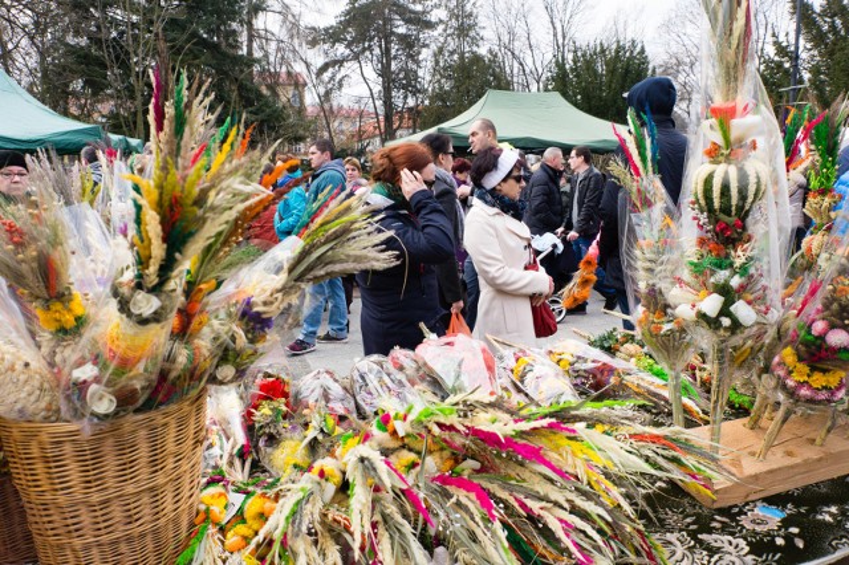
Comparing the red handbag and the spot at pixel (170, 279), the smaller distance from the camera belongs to the spot at pixel (170, 279).
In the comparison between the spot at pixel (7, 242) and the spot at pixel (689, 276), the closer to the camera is the spot at pixel (7, 242).
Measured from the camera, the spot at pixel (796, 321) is 257 cm away.
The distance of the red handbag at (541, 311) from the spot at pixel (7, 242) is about 269 cm.
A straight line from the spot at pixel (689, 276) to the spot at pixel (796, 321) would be 35 cm long.
